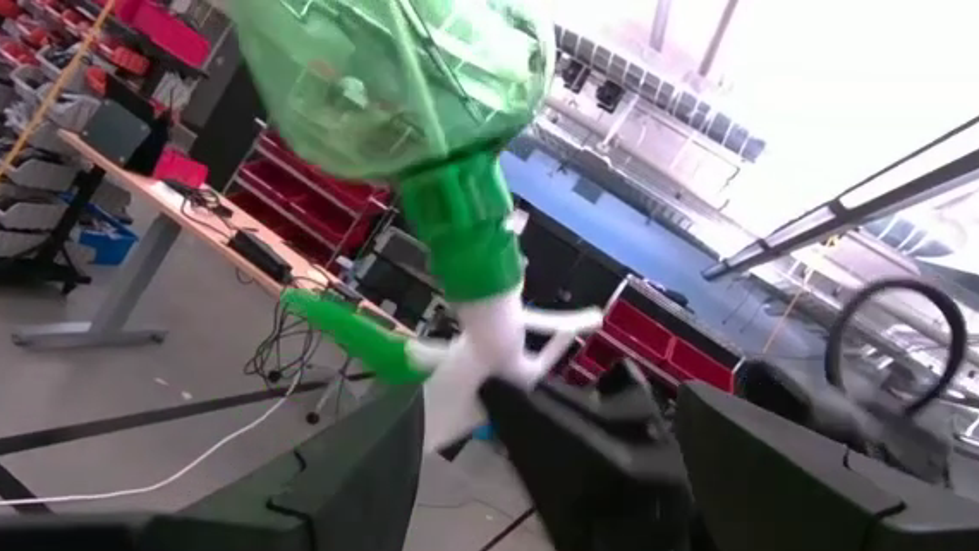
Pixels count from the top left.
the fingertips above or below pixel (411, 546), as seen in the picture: above
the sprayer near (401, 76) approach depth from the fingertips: 6 cm
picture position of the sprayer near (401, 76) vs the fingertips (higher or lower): higher
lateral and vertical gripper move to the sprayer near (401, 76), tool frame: 4 cm to the left, then 6 cm up
